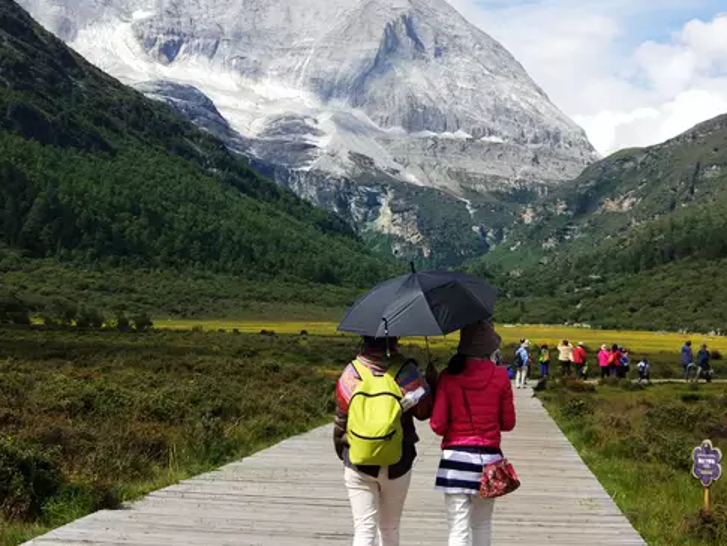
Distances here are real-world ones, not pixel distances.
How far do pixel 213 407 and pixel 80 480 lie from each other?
11774 mm

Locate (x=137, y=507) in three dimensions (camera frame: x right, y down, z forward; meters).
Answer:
(-2.56, 2.67, 12.25)

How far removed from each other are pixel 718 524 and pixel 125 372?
2608cm

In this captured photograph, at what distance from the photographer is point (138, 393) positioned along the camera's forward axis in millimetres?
24722

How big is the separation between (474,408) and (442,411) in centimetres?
24

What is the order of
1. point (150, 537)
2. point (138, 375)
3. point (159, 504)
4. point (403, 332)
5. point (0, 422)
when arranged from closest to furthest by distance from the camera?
point (403, 332)
point (150, 537)
point (159, 504)
point (0, 422)
point (138, 375)

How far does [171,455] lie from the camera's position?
17.5 m

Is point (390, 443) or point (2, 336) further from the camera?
point (2, 336)

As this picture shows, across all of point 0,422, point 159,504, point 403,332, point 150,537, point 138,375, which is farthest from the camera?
point 138,375

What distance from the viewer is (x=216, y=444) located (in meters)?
19.3

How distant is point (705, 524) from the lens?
41.2 ft

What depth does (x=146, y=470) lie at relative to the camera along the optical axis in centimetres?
1601

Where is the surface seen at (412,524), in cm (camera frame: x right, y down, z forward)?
(57, 285, 1200)

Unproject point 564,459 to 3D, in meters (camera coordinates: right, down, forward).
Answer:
(3.65, 3.40, 19.07)

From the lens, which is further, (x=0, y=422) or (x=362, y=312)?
(x=0, y=422)

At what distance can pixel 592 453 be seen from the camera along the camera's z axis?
21713 millimetres

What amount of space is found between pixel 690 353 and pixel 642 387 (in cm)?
655

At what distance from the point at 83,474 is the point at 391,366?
25.7 feet

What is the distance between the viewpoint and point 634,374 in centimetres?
5570

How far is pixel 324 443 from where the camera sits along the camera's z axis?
21.6 m

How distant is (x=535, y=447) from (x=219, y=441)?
626 cm

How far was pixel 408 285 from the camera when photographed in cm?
775
